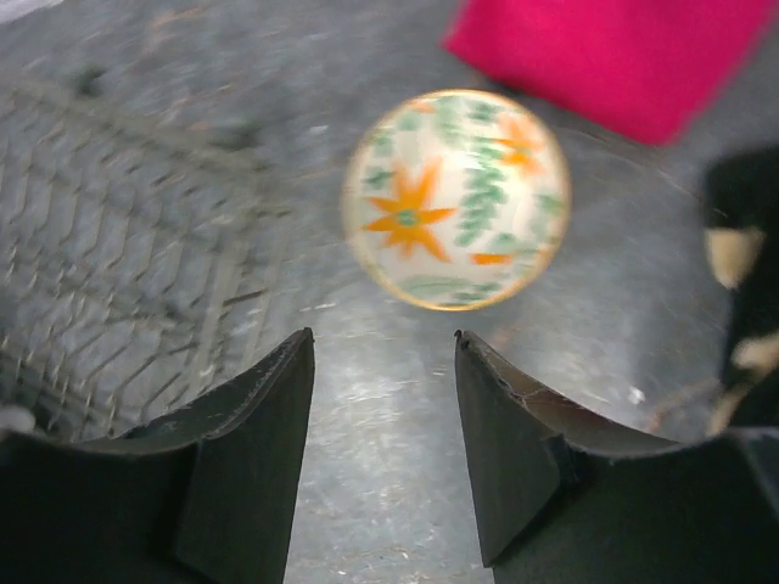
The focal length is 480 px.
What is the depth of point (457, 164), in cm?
27.4
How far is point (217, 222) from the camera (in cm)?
38.3
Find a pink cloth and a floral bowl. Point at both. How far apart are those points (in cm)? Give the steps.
Pink cloth: at (609, 55), depth ≈ 26.7 cm
Floral bowl: at (457, 198), depth ≈ 27.6 cm
Difference across the image ≈ 11.7 cm
Depth difference = 27.6 − 26.7 = 0.9 cm
Distance = √(difference across the image² + depth difference²) = √(11.7² + 0.9²) = 11.7 cm
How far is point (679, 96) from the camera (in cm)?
25.8
